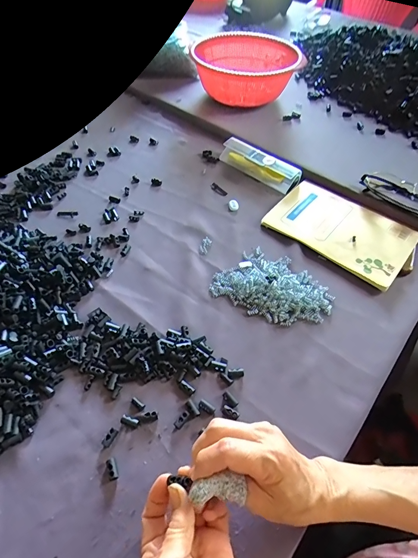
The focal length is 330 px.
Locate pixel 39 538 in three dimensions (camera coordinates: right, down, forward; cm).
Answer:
(-14.9, 22.8, 29.0)

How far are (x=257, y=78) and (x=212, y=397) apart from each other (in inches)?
24.83

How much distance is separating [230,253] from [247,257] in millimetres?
27

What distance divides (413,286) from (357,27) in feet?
2.579

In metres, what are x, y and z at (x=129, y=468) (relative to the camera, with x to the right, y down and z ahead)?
(-0.078, 0.185, 0.322)

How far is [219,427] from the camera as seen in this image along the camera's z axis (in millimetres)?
266

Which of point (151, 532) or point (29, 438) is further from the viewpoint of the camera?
point (29, 438)

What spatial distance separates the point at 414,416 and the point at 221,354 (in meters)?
0.702

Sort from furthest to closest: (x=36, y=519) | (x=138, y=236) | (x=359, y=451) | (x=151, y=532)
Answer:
1. (x=359, y=451)
2. (x=138, y=236)
3. (x=36, y=519)
4. (x=151, y=532)

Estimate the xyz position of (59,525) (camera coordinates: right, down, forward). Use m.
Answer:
(-0.134, 0.221, 0.296)

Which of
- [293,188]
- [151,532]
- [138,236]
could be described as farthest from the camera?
[293,188]

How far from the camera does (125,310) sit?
0.432 metres

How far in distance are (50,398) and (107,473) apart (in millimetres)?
104

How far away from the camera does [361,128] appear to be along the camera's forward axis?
70.1cm

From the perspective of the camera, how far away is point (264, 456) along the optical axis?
0.793 feet

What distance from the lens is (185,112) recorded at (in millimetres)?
731

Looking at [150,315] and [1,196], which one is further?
[1,196]

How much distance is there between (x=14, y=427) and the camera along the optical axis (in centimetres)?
33.7

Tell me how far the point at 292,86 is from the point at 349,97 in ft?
0.454

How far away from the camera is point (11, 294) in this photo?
15.75 inches

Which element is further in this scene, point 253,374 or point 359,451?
point 359,451

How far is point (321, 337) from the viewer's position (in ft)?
1.350

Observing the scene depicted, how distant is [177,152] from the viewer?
66.0 centimetres
